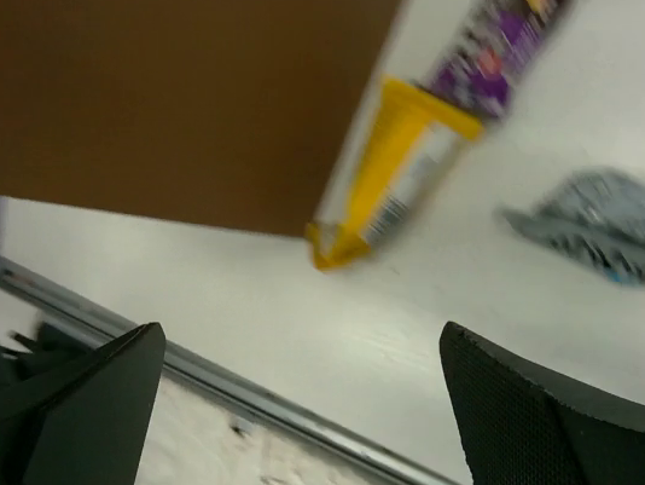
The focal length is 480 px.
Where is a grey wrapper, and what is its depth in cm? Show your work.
Location: (600, 221)
Endpoints: (581, 264), (625, 174)
Apparent size = sqrt((625 - 581)^2 + (264 - 174)^2) = 100 px
Real size ≈ 4.8 cm
Distance = focal length * real size / apparent size = 480 * 4.8 / 100 = 23.0 cm
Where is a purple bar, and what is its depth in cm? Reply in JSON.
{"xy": [499, 40], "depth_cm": 24.4}
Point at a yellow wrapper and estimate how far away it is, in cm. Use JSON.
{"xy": [390, 172], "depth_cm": 27.2}
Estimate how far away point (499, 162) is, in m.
0.270
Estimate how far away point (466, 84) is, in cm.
25.7
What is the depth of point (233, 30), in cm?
21.9
